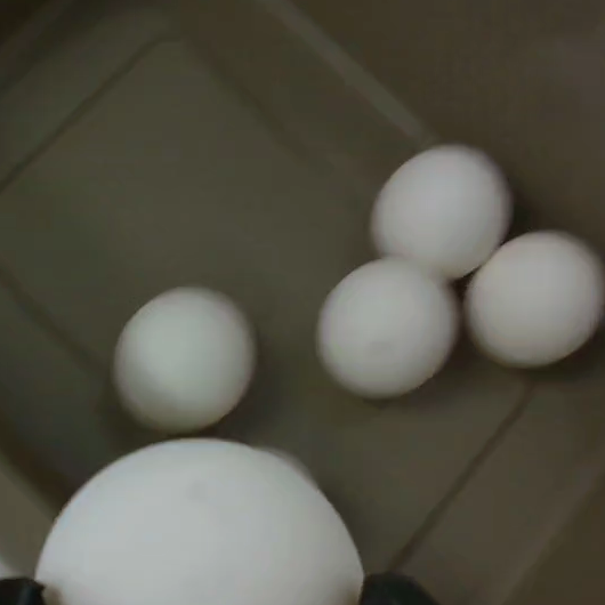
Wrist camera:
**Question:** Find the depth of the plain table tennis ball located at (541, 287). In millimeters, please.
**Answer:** Estimated at 311 mm.

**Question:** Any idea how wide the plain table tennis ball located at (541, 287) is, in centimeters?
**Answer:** Just about 4.4 cm.

